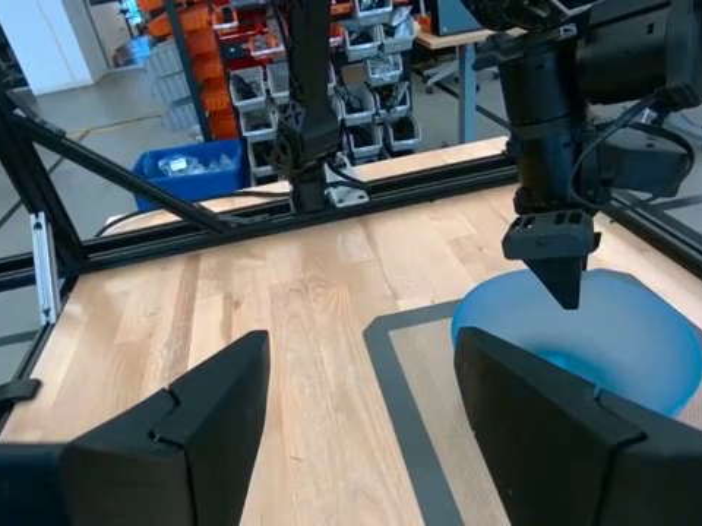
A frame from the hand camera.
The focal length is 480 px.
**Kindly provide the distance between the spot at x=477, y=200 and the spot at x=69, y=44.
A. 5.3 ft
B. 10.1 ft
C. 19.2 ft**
C

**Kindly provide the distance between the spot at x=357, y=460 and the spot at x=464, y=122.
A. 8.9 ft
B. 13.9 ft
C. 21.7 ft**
A

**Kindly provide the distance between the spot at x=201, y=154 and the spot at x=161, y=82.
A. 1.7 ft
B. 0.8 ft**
A

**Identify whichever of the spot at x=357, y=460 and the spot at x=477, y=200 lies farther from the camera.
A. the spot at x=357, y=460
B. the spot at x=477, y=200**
B

